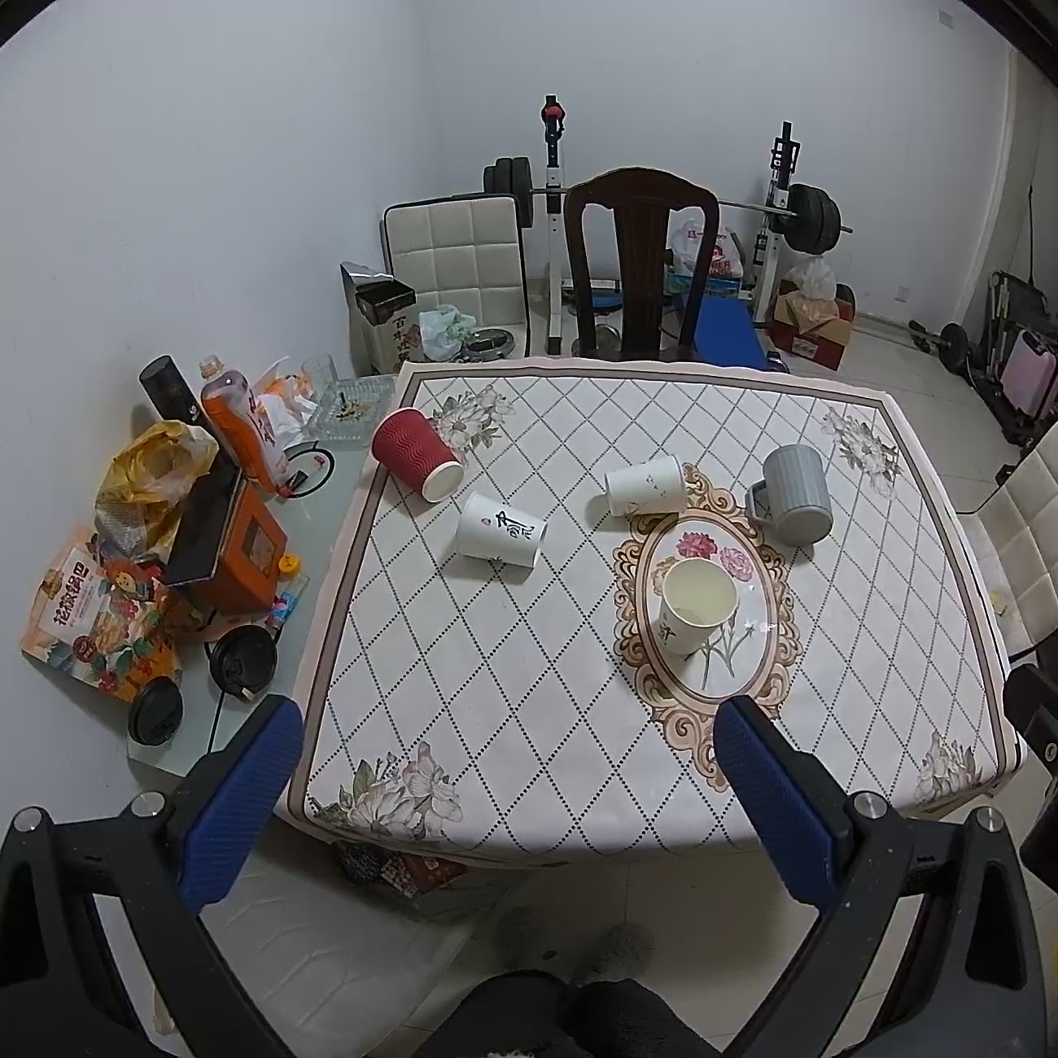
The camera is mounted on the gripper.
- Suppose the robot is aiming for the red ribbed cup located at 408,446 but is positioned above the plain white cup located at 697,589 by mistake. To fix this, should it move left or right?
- Left
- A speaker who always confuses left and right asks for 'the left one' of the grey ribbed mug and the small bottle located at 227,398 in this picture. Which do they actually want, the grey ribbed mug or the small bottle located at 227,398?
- The grey ribbed mug
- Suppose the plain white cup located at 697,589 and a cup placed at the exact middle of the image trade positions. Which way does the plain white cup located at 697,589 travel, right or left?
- Left
